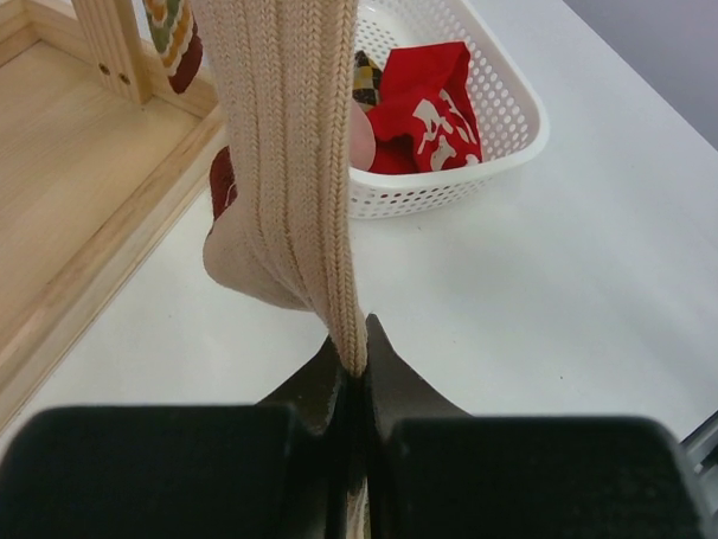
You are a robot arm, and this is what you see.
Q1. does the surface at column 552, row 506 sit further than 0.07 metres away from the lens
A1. No.

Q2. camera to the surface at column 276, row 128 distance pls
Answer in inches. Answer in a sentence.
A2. The z-distance from the camera to the surface at column 276, row 128 is 3.3 inches.

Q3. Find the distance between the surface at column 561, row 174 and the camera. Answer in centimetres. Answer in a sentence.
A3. The depth of the surface at column 561, row 174 is 51.0 centimetres.

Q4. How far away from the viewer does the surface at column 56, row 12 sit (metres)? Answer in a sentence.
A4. From where the picture was taken, the surface at column 56, row 12 is about 0.402 metres away.

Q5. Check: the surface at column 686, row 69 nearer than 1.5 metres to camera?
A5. Yes.

